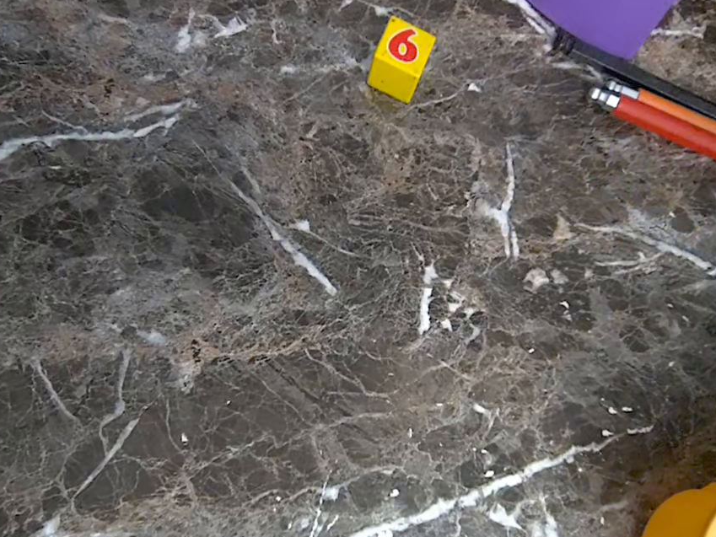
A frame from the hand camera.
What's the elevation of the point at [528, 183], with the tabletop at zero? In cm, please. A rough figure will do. 0 cm
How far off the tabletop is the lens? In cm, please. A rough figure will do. 31 cm
